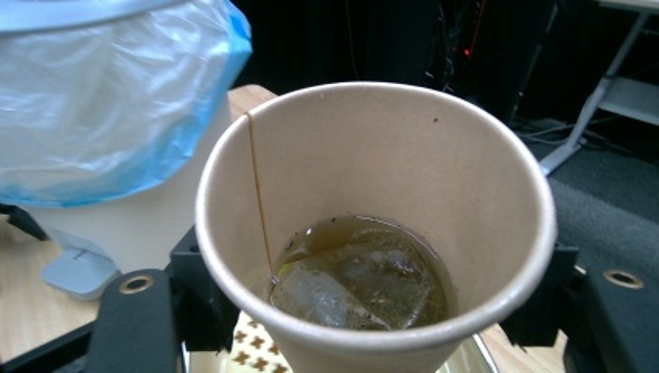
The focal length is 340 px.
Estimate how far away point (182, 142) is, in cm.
23.9
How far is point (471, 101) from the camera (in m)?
1.965
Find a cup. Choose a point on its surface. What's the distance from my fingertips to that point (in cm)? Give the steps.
Where the fingertips would meet: at (355, 206), depth ≈ 11.2 cm
Cup: at (386, 151), depth ≈ 9.9 cm
Forward = object depth - fingertip depth = 9.9 - 11.2 = -1.3 cm
Right of the fingertips ≈ 0.8 cm
Down from the fingertips ≈ -1.7 cm
Straight-line distance = √(forward² + right² + down²) = √((-1.3)² + 0.8² + (-1.7)²) = 2.3 cm
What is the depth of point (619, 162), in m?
1.628
